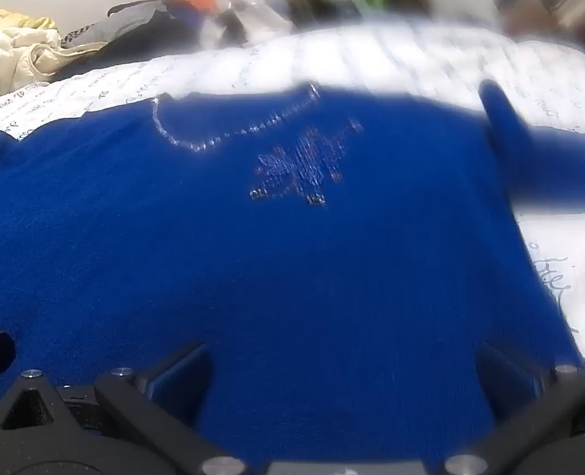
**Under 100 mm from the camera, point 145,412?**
Yes.

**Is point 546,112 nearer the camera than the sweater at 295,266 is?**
No.

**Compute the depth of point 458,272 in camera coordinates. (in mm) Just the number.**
175

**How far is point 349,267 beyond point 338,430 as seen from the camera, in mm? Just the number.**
65

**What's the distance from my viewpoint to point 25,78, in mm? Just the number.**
675

